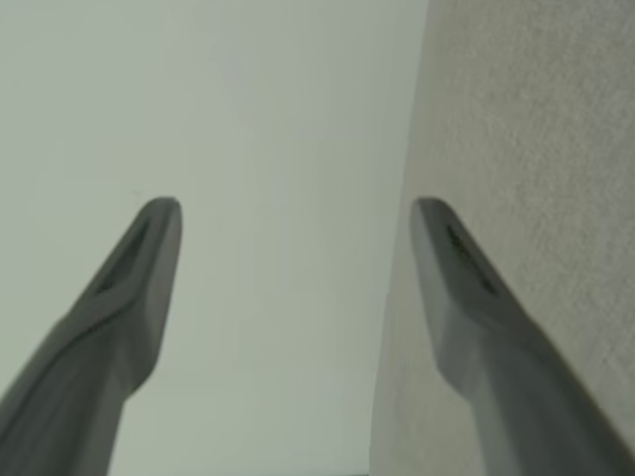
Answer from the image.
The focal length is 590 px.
How far from the camera would you say the surface at (542, 103) is? Roughly is fine. 0.20 metres
Give the depth of the surface at (517, 444) relative to the camera. Roughly is fine. 0.07 metres
Is the surface at (567, 127) or is the surface at (390, 83) the farther one from the camera? the surface at (390, 83)
From this vantage point, how far off is the surface at (267, 293)? Roughly is fine. 0.80 metres
If I'm looking through this camera, how far away is the surface at (372, 199)? Roughly is fine. 0.72 metres
What's the straight distance from the surface at (372, 199) over to the surface at (542, 103)? Roughly is fine. 0.51 metres
Distance of the surface at (568, 231) from camera < 0.084 metres? no
Next, the distance between the surface at (568, 231) and the surface at (390, 83). Roughly is fine. 0.45 metres
